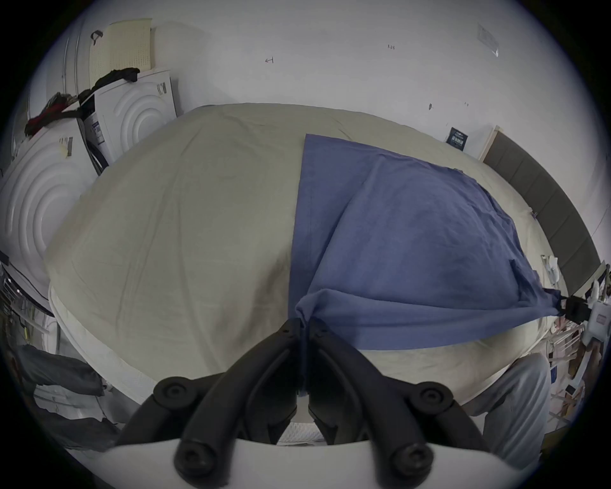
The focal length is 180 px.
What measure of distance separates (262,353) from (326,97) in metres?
1.142

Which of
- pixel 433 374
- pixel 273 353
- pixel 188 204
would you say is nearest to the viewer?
pixel 273 353

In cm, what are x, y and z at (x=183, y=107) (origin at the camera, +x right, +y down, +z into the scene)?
(-81.6, -92.2, 78.4)

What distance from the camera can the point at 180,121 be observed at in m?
0.534

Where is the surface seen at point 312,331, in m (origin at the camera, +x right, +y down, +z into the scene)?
(0.004, 0.048, 0.093)

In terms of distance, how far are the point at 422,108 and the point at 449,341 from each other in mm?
1243

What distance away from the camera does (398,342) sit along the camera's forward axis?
0.140 meters

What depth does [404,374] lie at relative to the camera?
127 millimetres

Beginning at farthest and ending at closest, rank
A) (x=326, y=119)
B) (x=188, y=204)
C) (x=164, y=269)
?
(x=326, y=119) → (x=188, y=204) → (x=164, y=269)

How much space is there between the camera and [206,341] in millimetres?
132

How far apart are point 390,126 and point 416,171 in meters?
0.482

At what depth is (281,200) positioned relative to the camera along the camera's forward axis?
0.815ft

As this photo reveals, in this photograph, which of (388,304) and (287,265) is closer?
(388,304)

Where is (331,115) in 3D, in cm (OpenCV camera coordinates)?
(10.5, -53.2, 61.2)

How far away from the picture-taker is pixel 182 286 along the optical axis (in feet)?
0.526

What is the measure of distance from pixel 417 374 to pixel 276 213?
0.822 ft

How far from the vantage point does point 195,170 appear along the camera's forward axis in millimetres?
288

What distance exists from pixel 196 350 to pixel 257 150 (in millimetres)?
367

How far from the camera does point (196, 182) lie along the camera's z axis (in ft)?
0.873

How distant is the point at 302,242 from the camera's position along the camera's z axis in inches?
8.21

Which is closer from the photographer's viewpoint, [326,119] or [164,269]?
[164,269]

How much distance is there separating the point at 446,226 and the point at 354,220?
0.188m

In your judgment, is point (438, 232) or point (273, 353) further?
point (438, 232)
